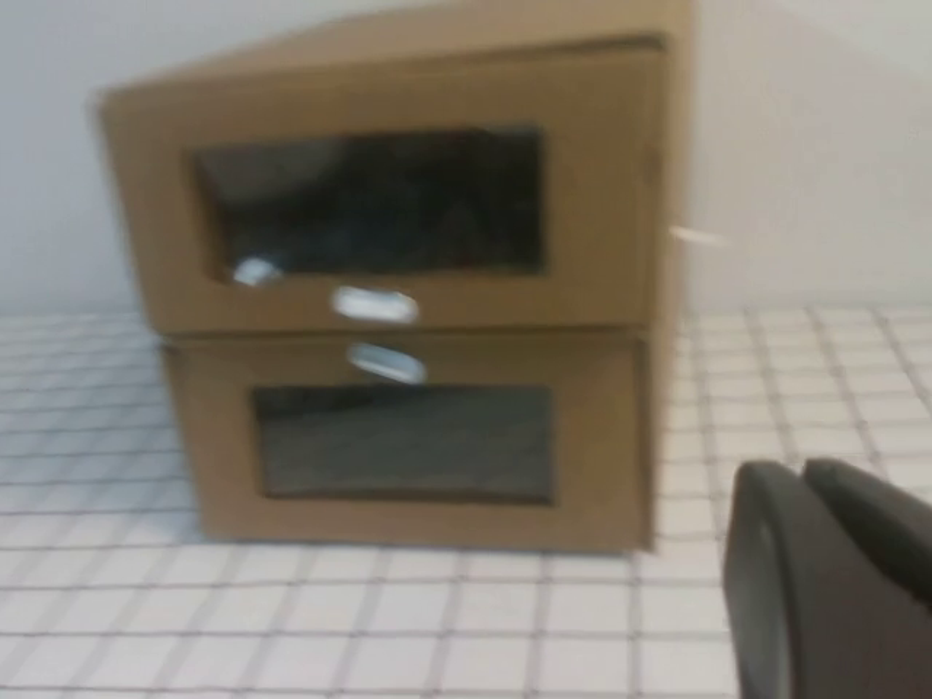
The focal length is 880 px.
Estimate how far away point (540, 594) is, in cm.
48.9
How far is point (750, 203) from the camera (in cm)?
74.4
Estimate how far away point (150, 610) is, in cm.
51.9
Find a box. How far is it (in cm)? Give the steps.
Position in the image: (516, 440)
Edge pixels: (185, 441), (653, 441)
Span in pixels = 653 - 185 = 468 px
True span ~ 28.3 cm
Depth = focal length * true span / span in pixels = 880 * 28.3 / 468 = 53.2 cm
